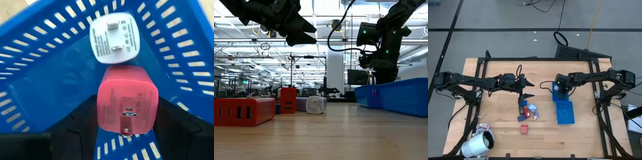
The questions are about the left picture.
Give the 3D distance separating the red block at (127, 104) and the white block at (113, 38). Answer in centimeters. 3.9 cm
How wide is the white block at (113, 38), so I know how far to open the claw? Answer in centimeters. 2.9 cm
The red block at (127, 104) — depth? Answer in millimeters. 87 mm
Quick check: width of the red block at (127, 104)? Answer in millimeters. 34 mm
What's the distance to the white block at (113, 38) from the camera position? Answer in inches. 3.6 in
